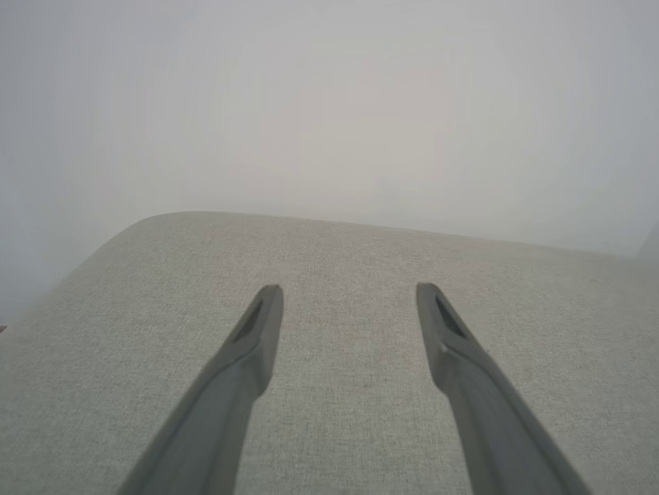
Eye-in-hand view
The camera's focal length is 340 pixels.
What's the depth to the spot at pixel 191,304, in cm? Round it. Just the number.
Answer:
33
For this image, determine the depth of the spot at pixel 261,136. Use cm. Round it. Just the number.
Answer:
65
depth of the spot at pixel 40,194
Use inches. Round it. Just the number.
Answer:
29
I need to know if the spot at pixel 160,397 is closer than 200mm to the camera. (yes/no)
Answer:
No.
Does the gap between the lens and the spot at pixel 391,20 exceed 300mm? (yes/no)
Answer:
Yes.
